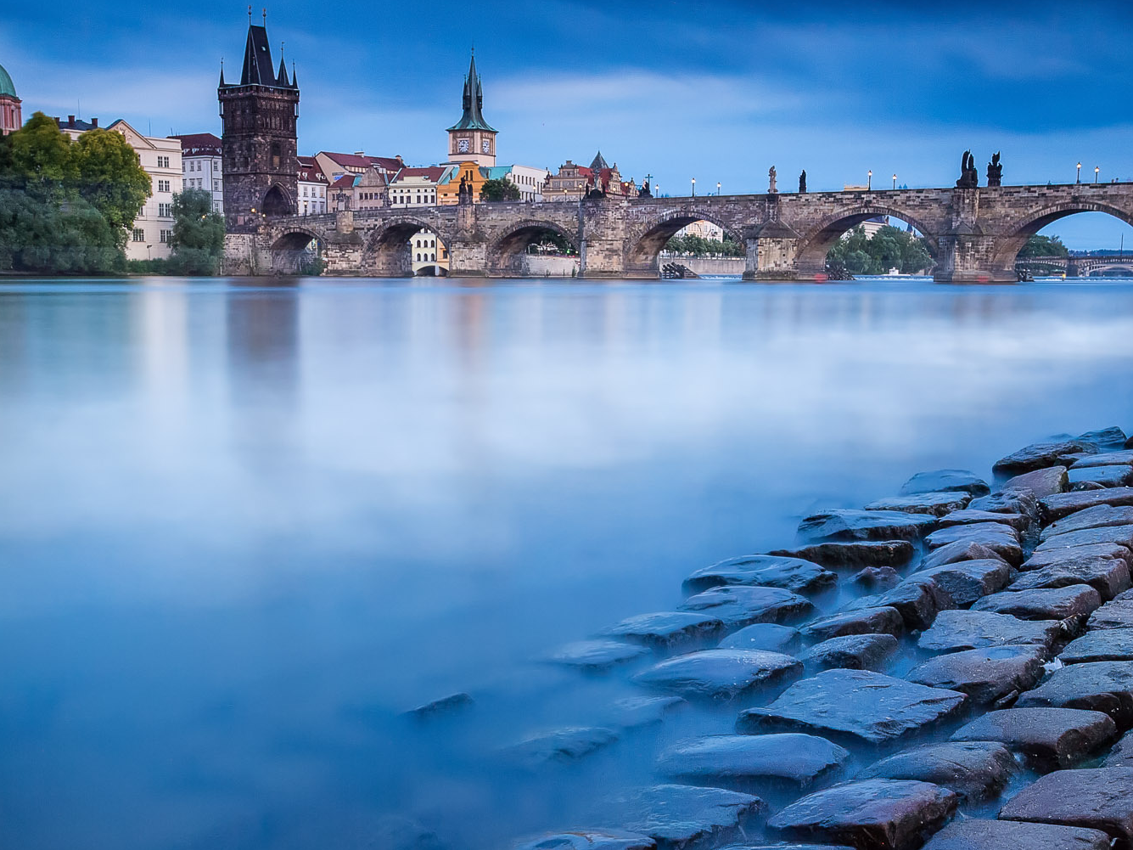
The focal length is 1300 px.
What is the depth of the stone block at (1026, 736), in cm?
275.4
